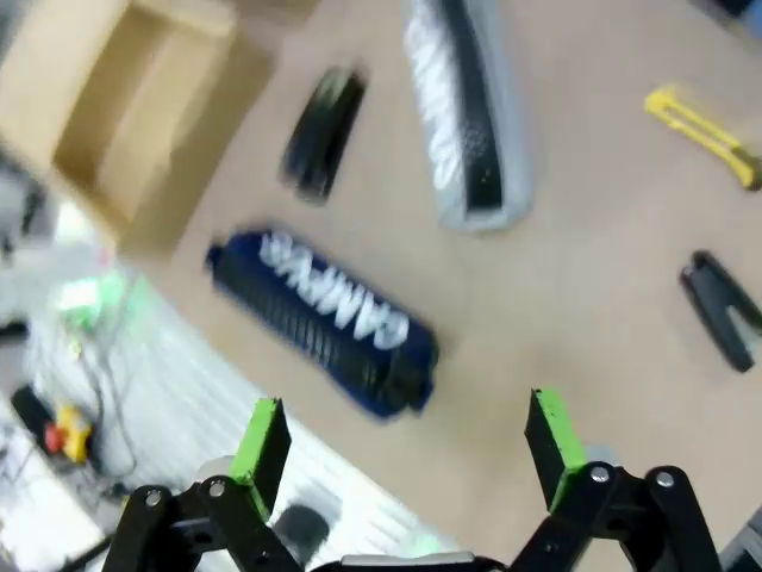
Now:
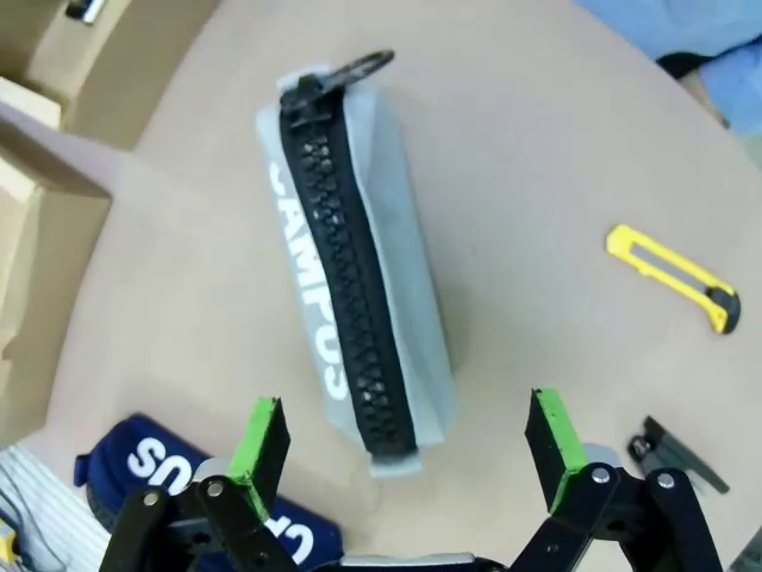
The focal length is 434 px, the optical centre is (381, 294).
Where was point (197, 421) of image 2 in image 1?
[321, 230]
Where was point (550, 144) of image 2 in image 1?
[595, 37]
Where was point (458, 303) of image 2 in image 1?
[534, 136]
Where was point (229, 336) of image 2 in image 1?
[358, 159]
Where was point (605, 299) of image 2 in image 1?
[647, 144]
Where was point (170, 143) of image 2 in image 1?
[322, 32]
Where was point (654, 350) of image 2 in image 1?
[693, 192]
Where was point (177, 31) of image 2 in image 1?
out of view
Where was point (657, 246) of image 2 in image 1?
[684, 109]
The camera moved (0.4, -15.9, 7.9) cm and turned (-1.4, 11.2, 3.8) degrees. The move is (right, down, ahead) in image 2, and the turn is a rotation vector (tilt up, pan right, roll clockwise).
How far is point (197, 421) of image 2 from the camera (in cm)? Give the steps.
In image 1: (321, 230)
Lens distortion: too large to triangulate
Depth by eye ≈ 30.2 cm
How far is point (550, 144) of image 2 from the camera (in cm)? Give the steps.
In image 1: (595, 37)
Lens distortion: too large to triangulate
Depth by eye ≈ 27.0 cm
